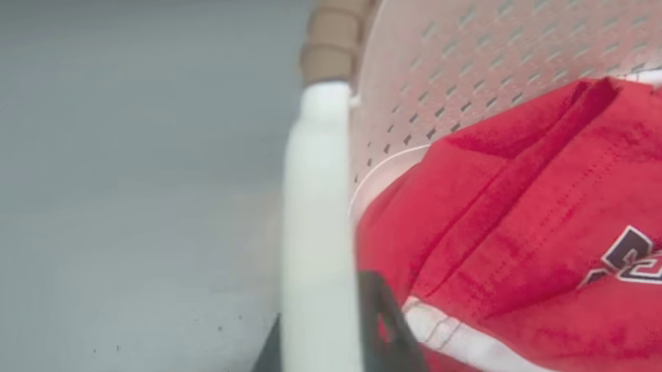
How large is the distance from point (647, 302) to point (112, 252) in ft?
0.717

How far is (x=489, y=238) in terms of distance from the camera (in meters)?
0.176

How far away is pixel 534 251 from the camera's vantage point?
0.559 ft

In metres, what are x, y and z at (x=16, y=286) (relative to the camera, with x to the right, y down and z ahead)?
(-0.142, 0.045, 0.203)

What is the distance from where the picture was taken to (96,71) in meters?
0.226

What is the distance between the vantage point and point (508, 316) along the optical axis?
0.163 meters

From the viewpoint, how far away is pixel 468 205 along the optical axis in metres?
0.192

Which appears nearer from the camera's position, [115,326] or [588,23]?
[588,23]

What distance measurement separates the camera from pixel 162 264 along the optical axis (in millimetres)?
212

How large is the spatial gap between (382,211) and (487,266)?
0.158 ft

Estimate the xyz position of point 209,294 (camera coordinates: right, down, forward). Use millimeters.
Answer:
(-57, 51, 211)

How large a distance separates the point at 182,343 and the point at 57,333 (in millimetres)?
56

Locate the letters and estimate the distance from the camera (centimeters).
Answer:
[650, 259], 15.0 centimeters

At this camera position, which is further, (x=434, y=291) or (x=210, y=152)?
(x=210, y=152)

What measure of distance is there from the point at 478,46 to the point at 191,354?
0.574 feet

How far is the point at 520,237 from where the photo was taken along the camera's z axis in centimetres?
17.2

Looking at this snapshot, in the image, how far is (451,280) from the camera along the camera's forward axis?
176 mm
